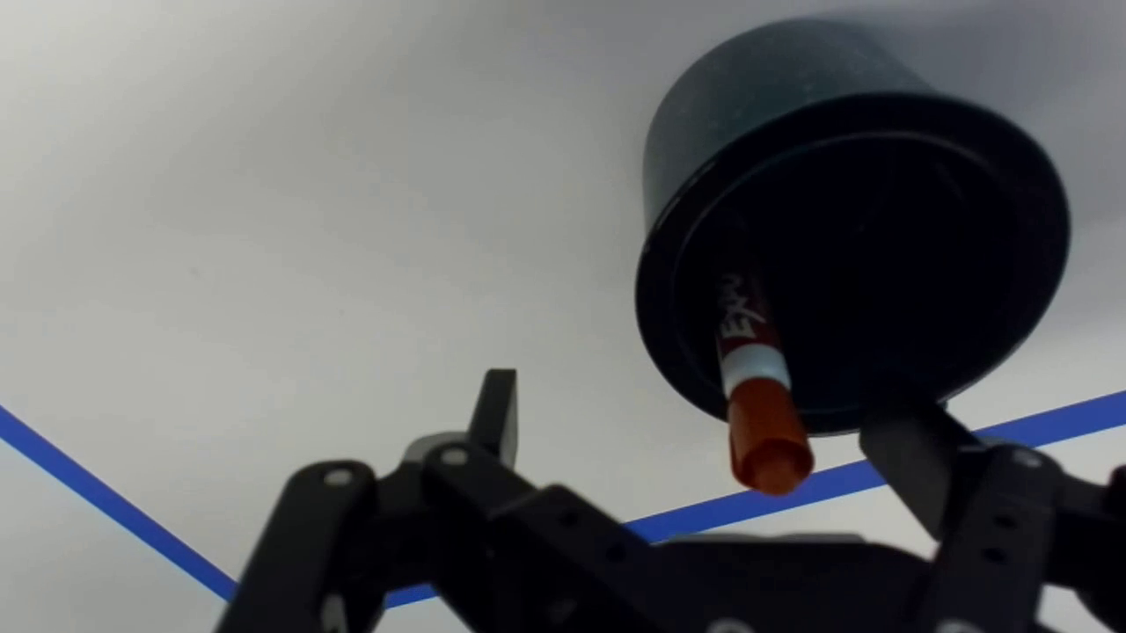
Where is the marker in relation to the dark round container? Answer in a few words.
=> Partly inside the container
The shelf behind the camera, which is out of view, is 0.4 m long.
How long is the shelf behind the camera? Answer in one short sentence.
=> The shelf behind the camera is 0.4 m long.
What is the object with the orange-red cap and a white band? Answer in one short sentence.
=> It is an Expo marker.
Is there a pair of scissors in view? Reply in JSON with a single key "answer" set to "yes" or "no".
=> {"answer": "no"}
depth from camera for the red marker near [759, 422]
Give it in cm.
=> Approximately 15.0 cm.
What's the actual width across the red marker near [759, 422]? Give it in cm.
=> Approximately 1.7 cm.
